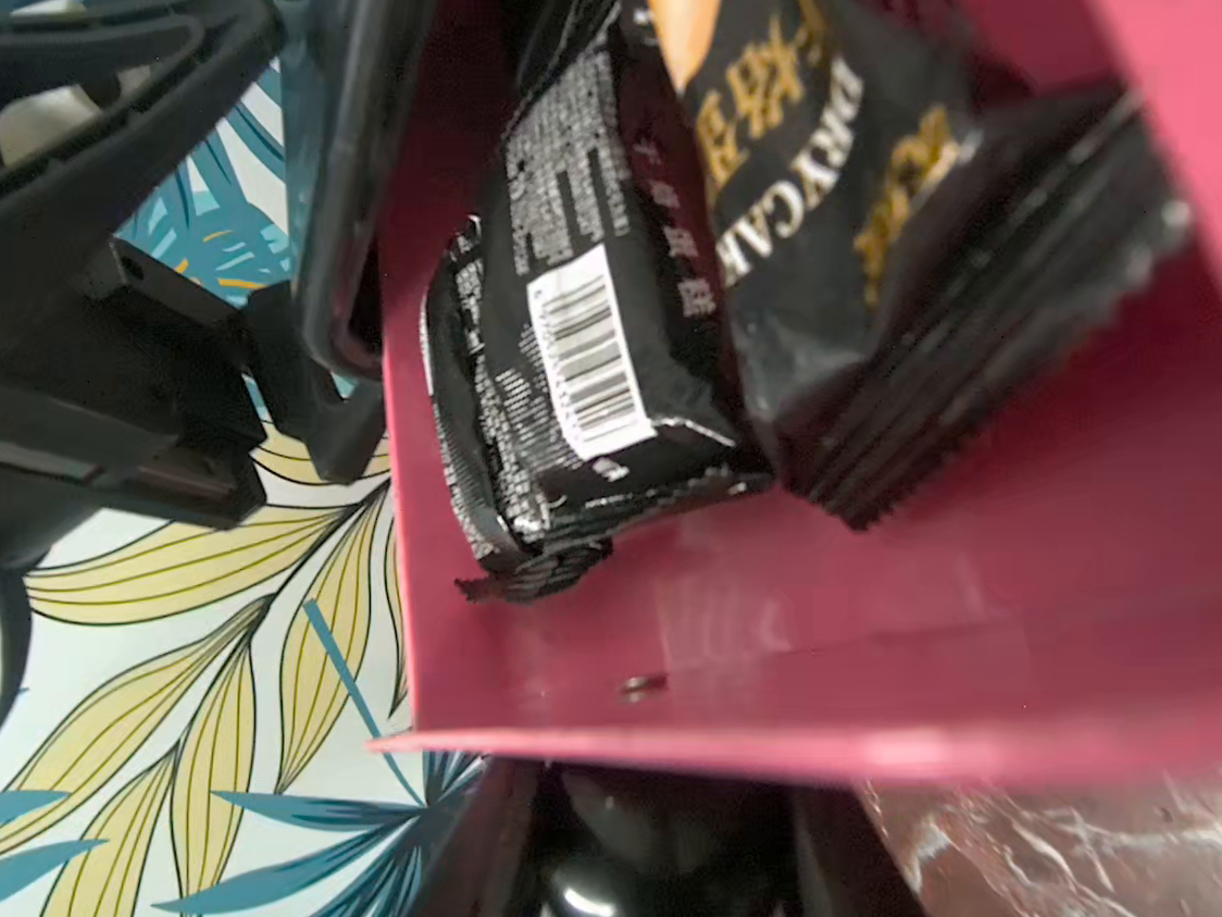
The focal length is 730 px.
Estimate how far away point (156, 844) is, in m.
0.530
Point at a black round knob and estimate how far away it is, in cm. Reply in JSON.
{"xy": [646, 891], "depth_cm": 7.6}
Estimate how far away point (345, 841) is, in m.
0.593
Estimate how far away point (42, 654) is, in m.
0.508
